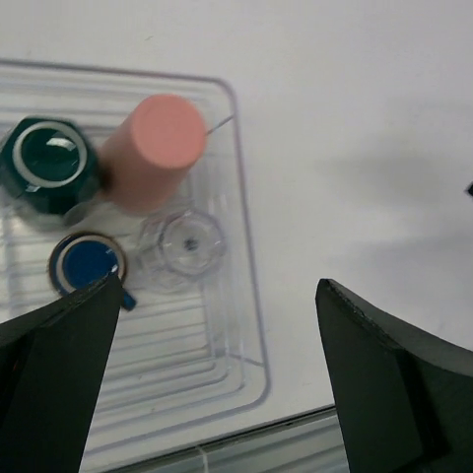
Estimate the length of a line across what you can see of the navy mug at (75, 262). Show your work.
Real size: about 6.0 cm
Edge pixels: (48, 268), (123, 252)
Apparent size = sqrt((123 - 48)^2 + (268 - 252)^2) = 77 px
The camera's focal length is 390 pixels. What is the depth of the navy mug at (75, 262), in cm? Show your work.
Depth = focal length * real size / apparent size = 390 * 6.0 / 77 = 30.4 cm
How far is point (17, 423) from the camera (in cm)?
8.0
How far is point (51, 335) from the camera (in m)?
0.094
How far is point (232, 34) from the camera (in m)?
0.499
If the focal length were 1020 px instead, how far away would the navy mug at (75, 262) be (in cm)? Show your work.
Depth = focal length * real size / apparent size = 1020 * 6.0 / 77 = 79.5 cm
